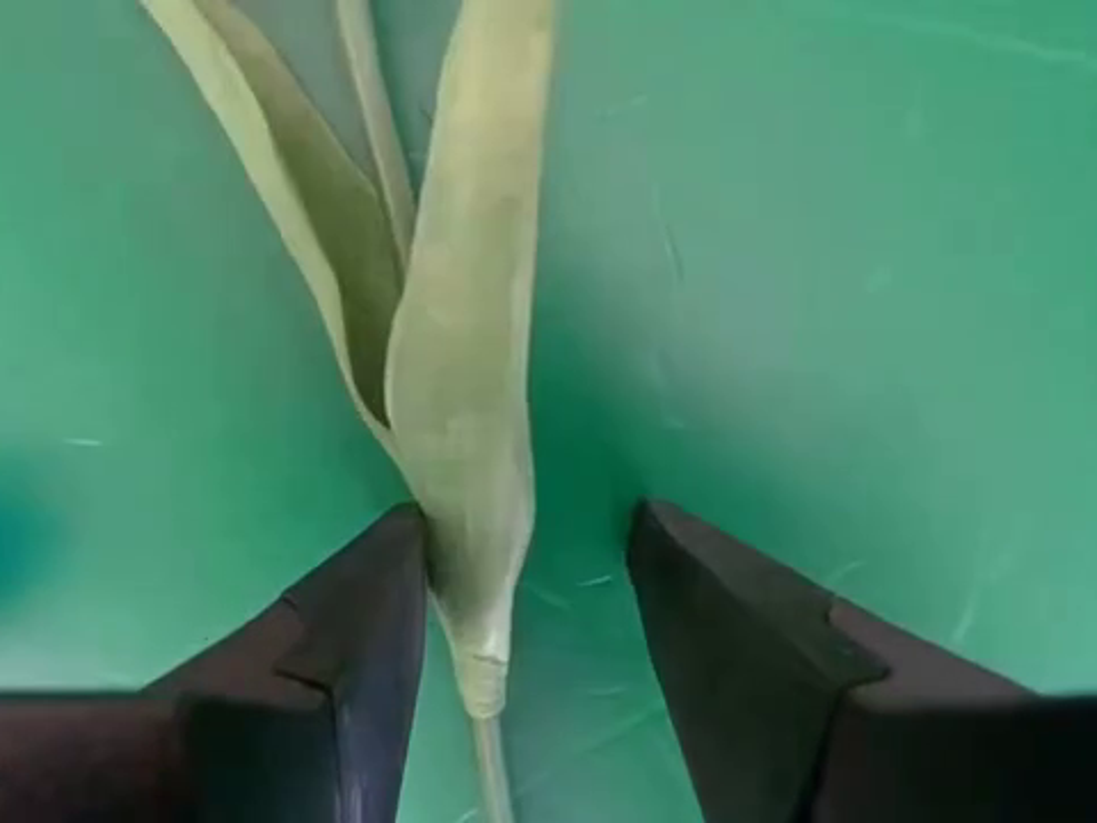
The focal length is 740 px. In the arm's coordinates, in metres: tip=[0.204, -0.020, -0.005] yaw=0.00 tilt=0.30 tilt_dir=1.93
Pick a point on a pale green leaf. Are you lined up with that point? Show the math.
Pale green leaf: at (462, 549)
Going straight down, the gripper lands at: (532, 533)
Gap right in the image ≈ -0.010 m
Gap up in the image ≈ -0.001 m
Image right, in the arm's axes = (cos(yaw), sin(yaw)) = (cos(0.00), sin(0.00)) = (1.000, 0.000)
Image up, in the arm's axes = (-sin(yaw), cos(yaw)) = (0.000, 1.000)
Move = gap right * image right + gap up * image up = -0.010 * (1.000, 0.000) + (-0.001) * (0.000, 1.000) = (-0.010, -0.001) m
New position = tip + move = (0.204, -0.020) + (-0.010, -0.001) = (0.194, -0.021) m
Distance to move = sqrt((-0.010)^2 + (-0.001)^2) = 0.010 m
Lined up (within 0.02 m)? 0.010 < 0.02, so yes
